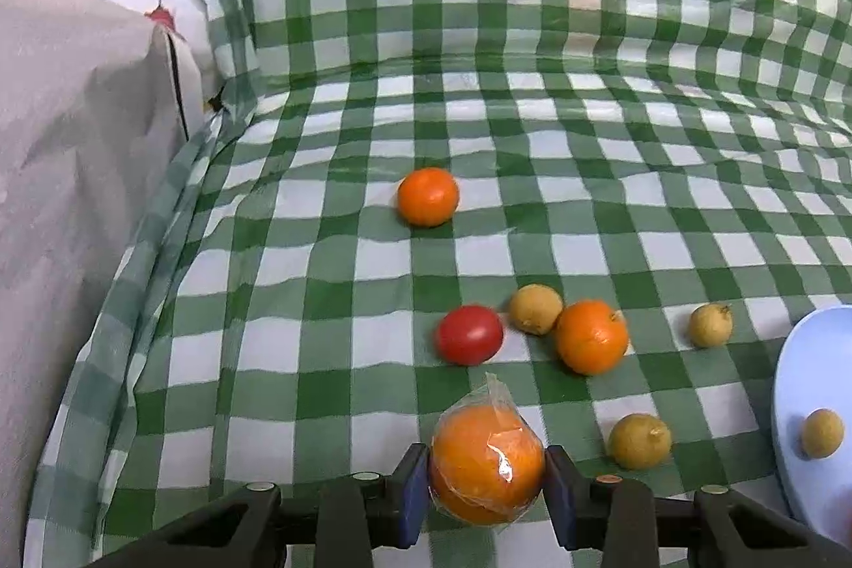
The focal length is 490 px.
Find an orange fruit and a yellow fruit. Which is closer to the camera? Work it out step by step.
Orange fruit: at (591, 331), depth ≈ 23.9 cm
Yellow fruit: at (641, 440), depth ≈ 21.0 cm
Compare the depths: 21.0 < 23.9
Closer: yellow fruit
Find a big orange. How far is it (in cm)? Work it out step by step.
Position in the image: (486, 458)
Opposite edges: (487, 404), (487, 524)
Span in pixels = 524 - 404 = 120 px
Real span ≈ 3.6 cm
Distance = focal length × real span / span in pixels = 490 × 3.6 / 120 = 14.7 cm
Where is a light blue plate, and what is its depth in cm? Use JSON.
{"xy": [848, 361], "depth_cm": 26.1}
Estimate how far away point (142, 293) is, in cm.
23.6
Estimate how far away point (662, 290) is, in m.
0.29
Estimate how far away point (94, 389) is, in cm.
18.5
